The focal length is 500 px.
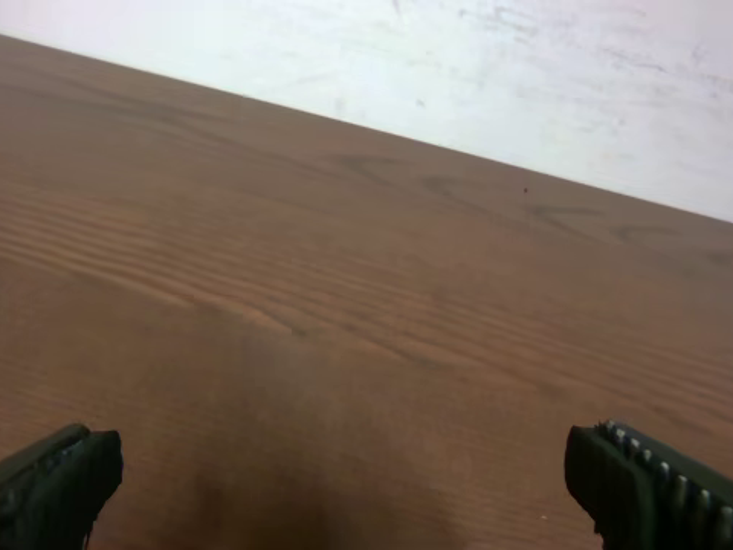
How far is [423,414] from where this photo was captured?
0.904 feet

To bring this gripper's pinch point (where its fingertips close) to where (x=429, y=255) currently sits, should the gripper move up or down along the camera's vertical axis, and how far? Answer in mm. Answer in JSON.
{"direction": "up", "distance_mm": 49}

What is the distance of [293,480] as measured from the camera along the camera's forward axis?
229 mm

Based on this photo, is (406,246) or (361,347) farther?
(406,246)

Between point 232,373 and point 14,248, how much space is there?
6.63 inches

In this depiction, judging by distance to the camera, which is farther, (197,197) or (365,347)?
(197,197)

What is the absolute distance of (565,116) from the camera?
1.826ft

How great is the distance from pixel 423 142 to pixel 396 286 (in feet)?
0.913

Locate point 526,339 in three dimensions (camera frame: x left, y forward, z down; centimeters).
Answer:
(-10.9, 34.5, 4.5)

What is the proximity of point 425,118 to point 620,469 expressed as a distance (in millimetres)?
528

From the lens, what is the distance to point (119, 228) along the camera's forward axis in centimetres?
34.0

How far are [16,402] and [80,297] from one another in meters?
0.076

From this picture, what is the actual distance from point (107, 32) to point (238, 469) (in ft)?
1.748

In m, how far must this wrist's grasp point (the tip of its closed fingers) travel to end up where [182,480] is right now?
0.154

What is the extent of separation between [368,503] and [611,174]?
20.22 inches

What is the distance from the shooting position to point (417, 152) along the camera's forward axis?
0.557m

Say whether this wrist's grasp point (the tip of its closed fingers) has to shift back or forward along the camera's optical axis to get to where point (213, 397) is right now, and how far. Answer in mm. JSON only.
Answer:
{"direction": "forward", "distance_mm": 158}

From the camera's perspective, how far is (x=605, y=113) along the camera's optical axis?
0.551 m

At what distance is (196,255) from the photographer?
1.101ft

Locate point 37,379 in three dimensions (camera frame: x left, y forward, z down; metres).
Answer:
(0.163, 0.237, 0.052)

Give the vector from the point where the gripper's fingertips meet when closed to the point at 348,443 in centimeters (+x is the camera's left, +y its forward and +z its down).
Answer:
(0.4, 15.6, 5.2)

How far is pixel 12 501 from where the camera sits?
6.4 centimetres

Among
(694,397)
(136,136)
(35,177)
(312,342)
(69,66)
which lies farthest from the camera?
(69,66)

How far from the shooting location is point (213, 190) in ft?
1.322

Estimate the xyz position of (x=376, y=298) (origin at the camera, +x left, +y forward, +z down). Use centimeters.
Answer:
(-0.6, 34.4, 1.6)

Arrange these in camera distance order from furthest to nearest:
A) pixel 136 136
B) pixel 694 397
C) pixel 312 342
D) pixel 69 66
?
pixel 69 66
pixel 136 136
pixel 694 397
pixel 312 342

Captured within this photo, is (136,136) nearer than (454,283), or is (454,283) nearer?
(454,283)
